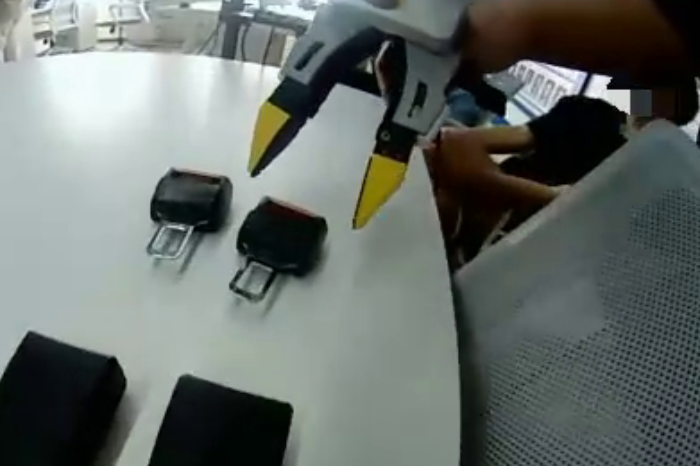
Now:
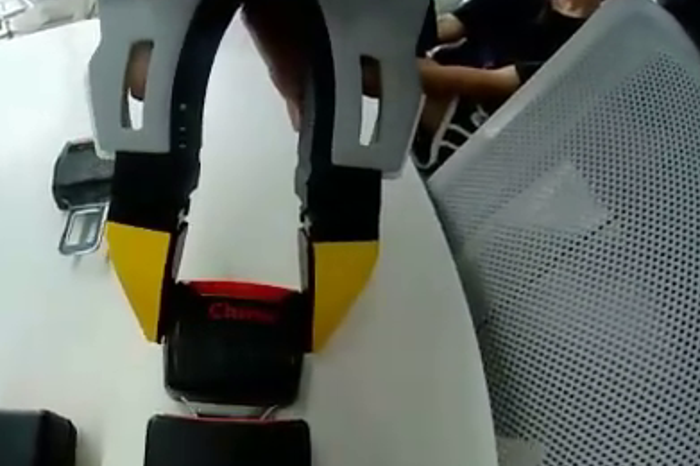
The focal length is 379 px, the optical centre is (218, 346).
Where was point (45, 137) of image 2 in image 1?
[146, 151]
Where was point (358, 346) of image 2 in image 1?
[364, 388]
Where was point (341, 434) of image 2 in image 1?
[334, 450]
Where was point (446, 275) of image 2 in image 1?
[451, 352]
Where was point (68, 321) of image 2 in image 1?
[138, 306]
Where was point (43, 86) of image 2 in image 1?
[150, 105]
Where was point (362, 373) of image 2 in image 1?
[362, 409]
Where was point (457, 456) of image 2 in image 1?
out of view
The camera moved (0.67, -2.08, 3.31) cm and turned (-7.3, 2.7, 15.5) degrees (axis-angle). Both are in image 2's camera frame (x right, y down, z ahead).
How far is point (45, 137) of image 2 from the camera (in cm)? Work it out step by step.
Same point in image 1: (146, 151)
Lens distortion: too large to triangulate
Depth ~ 21.6 cm
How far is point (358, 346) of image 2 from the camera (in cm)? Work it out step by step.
Same point in image 1: (364, 388)
Lens distortion: too large to triangulate
Depth ~ 14.8 cm
